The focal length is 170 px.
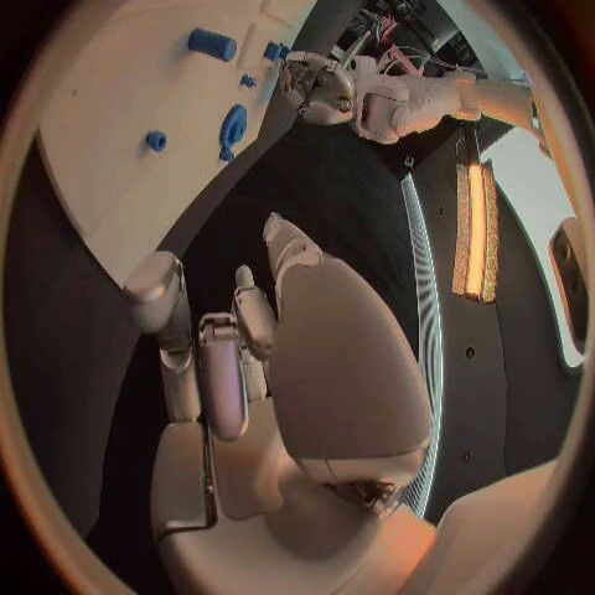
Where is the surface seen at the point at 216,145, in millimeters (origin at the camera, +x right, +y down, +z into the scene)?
(-120, -191, 204)

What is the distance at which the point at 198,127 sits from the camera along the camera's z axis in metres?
0.141

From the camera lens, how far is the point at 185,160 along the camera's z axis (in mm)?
158

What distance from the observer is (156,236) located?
17.8cm

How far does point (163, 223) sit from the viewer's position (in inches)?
7.10

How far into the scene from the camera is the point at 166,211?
0.574 ft

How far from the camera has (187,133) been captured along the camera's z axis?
131mm

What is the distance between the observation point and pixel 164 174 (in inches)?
5.28

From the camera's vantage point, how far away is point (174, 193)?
0.174 meters

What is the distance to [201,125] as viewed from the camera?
0.472 feet
